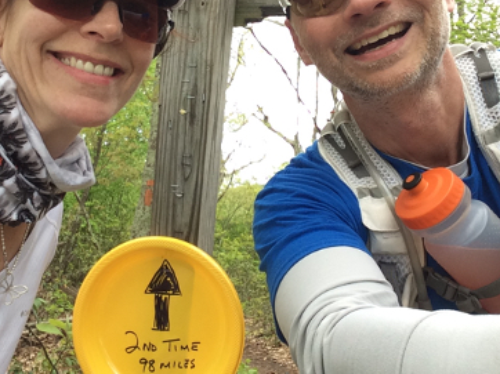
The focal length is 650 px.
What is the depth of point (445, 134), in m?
0.66
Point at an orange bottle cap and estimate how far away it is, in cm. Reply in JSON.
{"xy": [428, 198], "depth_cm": 57.1}
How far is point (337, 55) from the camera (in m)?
0.66
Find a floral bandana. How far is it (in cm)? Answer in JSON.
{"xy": [15, 144], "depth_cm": 56.4}
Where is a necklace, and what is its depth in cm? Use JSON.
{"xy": [10, 269], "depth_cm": 59.6}
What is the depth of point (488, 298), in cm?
60.6
